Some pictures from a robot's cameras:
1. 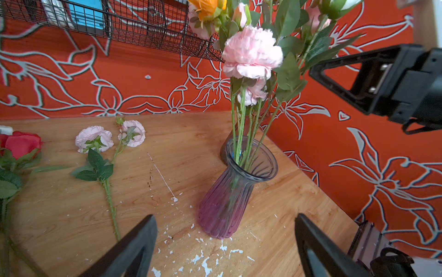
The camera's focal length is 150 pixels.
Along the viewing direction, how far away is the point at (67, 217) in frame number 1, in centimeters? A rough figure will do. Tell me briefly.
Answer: Roughly 30 centimeters.
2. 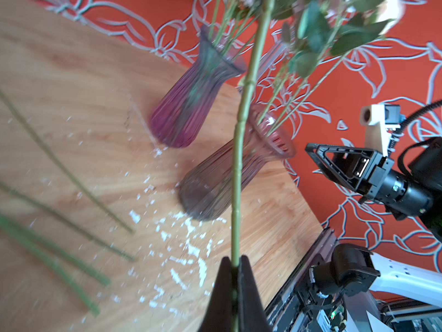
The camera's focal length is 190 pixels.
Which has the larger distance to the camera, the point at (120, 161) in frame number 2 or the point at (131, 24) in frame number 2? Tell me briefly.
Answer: The point at (131, 24) in frame number 2 is deeper.
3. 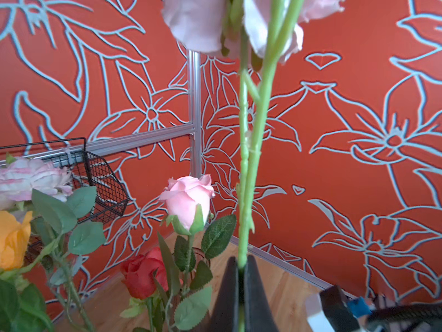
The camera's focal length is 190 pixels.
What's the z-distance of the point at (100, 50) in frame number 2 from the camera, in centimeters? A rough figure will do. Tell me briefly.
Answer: Roughly 45 centimeters from the viewpoint.
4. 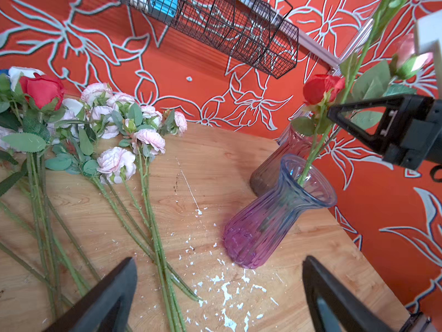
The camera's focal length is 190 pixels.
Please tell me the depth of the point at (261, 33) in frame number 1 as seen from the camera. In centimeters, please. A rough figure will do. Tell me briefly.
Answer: It's 18 centimeters away.
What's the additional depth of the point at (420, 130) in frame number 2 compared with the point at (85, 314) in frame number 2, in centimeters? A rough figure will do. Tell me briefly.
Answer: Around 33 centimeters, I think.
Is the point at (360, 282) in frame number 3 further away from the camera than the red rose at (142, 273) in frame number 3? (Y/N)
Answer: Y
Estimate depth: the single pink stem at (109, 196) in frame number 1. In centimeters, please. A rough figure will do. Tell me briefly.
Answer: I'd say 34 centimeters.
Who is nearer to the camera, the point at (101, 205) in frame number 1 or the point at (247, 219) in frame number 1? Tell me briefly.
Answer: The point at (101, 205) in frame number 1 is closer.
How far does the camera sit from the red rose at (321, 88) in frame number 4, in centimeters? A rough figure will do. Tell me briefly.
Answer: It's about 34 centimeters away.
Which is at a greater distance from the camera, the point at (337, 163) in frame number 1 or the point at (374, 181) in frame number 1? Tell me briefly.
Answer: The point at (337, 163) in frame number 1, it's more distant.
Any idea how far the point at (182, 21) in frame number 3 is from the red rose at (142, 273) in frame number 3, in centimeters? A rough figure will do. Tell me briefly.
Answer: I'd say 26 centimeters.
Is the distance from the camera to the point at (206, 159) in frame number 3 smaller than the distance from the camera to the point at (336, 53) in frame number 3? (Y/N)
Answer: N
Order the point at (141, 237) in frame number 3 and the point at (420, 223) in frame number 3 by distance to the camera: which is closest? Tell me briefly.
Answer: The closer one is the point at (420, 223) in frame number 3.
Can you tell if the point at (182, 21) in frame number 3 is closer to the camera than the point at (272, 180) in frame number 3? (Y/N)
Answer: Y
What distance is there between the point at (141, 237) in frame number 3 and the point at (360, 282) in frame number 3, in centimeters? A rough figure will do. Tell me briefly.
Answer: ~76 centimeters
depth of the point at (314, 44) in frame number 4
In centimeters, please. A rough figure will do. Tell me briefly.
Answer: The camera is 66 centimeters from the point at (314, 44) in frame number 4.
